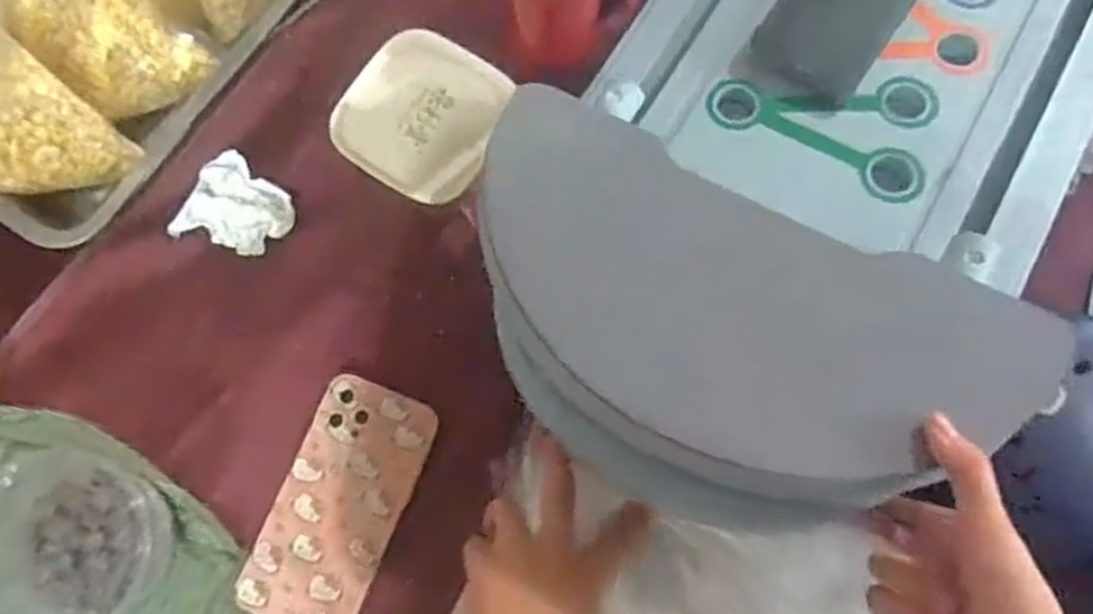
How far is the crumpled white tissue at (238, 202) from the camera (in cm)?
61.8
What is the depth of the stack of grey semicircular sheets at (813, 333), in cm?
48.4
